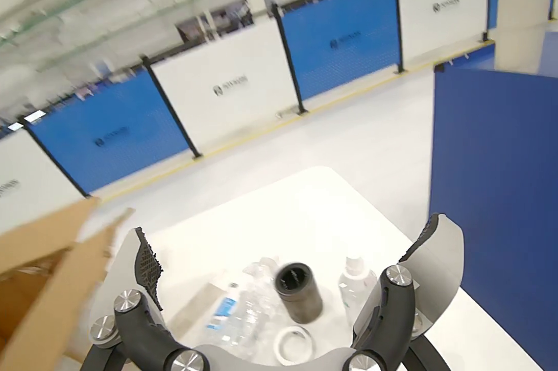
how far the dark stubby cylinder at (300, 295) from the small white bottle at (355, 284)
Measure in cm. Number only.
7.3

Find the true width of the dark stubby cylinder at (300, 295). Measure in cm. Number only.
4.5

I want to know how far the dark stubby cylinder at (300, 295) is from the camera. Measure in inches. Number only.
11.1

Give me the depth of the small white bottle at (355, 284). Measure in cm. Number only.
24.0

